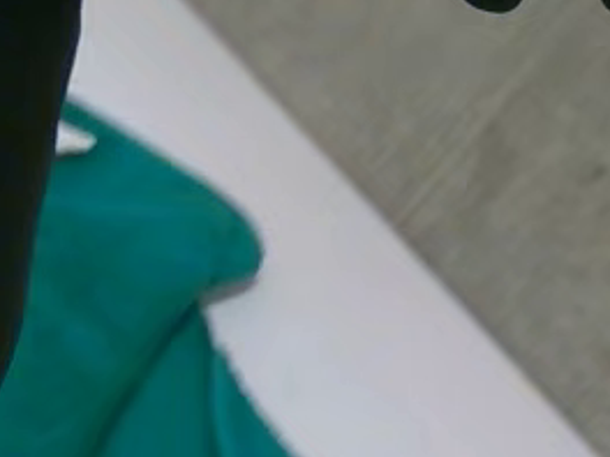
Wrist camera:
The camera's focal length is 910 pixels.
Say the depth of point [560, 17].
26.4 inches
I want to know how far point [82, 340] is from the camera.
16.4 inches
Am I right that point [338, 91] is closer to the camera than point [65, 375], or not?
no
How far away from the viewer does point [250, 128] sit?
29.5 inches
